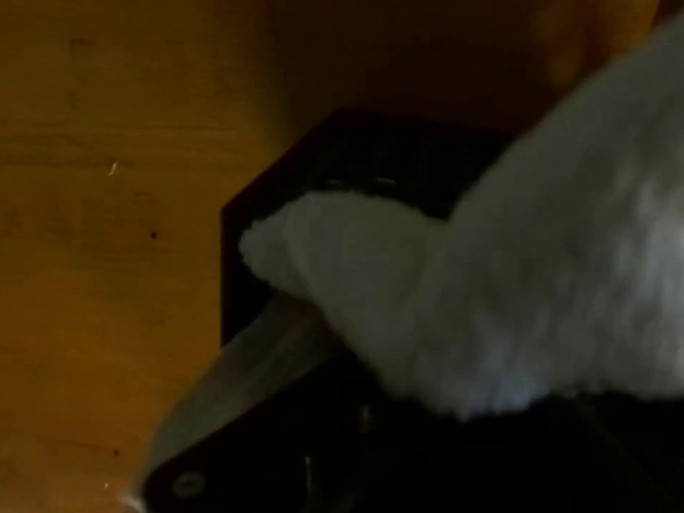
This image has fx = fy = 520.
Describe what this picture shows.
A dim close-up shows a fuzzy whitish-grey item over dark, black shapes, with a warm brown wood-like surface on the left.
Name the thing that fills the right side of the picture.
It is a fuzzy, whitish-grey item that looks like soft fabric.
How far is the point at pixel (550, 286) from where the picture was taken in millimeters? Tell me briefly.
Its depth is about 92 mm.
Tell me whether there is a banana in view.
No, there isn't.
